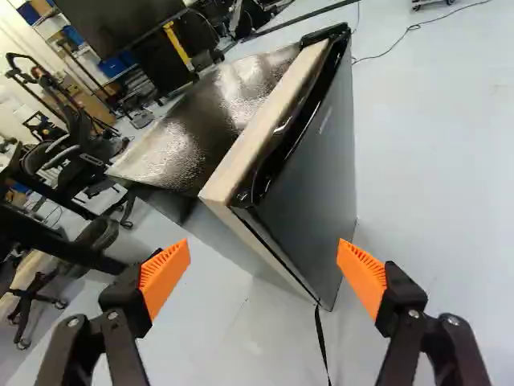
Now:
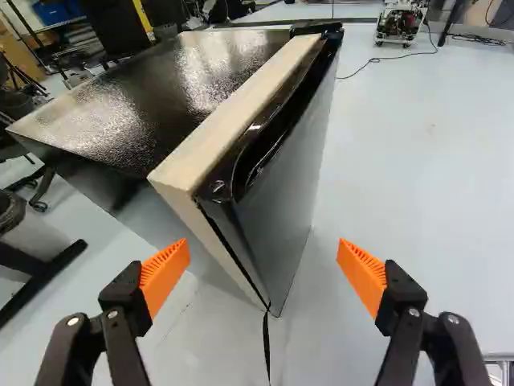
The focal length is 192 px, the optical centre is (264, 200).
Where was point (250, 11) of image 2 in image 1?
[272, 15]
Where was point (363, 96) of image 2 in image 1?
[405, 69]
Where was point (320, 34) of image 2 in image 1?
[326, 40]
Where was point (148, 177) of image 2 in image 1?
[199, 195]
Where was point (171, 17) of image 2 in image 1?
[203, 44]
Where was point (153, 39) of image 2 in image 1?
[192, 68]
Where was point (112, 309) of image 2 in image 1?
on the gripper
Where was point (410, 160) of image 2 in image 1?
[473, 131]
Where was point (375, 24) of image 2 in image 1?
out of view
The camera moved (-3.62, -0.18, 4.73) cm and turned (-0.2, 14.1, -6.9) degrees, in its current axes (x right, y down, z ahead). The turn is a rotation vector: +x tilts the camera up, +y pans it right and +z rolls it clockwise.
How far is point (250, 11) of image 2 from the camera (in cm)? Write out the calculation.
Same point in image 1: (272, 15)
Lens distortion: small
Without the rotation = (272, 15) rotated by (0.2, -14.1, 6.9) degrees = (247, 12)
Parallax in x = 247 - 250 = -3 px, too small to triangulate
Depth ≈ 433.9 cm
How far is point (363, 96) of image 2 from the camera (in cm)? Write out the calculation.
Same point in image 1: (405, 69)
Lens distortion: small
Without the rotation = (405, 69) rotated by (0.2, -14.1, 6.9) degrees = (355, 99)
Parallax in x = 355 - 363 = -8 px, too small to triangulate
Depth ≈ 174.8 cm
